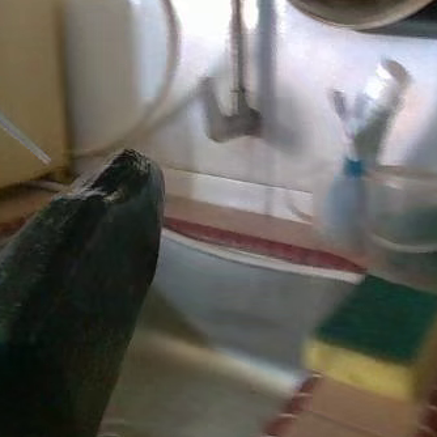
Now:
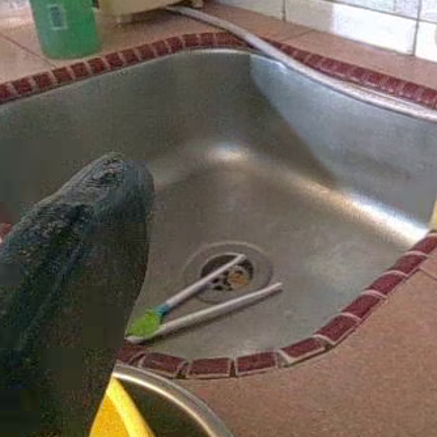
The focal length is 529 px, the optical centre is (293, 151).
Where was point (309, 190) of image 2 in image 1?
[179, 353]
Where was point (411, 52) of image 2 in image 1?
[267, 213]
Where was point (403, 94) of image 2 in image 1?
[266, 252]
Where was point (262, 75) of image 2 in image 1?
hidden
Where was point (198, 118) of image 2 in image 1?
hidden
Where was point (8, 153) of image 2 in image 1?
out of view
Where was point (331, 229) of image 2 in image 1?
[207, 391]
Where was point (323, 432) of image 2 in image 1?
out of view
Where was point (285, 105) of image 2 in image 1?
hidden
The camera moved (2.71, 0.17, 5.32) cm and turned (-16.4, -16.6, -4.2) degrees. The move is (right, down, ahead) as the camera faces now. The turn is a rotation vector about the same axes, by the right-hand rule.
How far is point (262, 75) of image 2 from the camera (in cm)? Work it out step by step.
In image 1: hidden, so can't triangulate
Depth by eye ≈ 58.5 cm
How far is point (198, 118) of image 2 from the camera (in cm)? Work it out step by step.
In image 1: hidden, so can't triangulate
Depth by eye ≈ 62.8 cm
